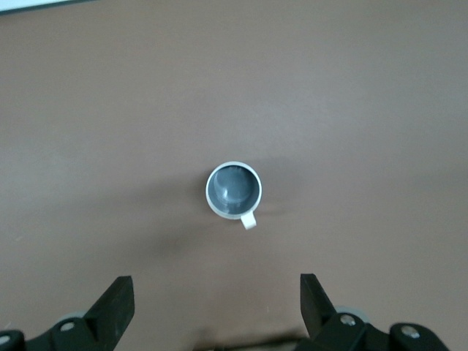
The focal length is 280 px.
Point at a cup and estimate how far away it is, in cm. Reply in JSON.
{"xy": [232, 184], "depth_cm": 50.2}
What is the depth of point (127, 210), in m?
0.512
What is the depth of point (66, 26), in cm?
48.4
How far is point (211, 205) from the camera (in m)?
0.442
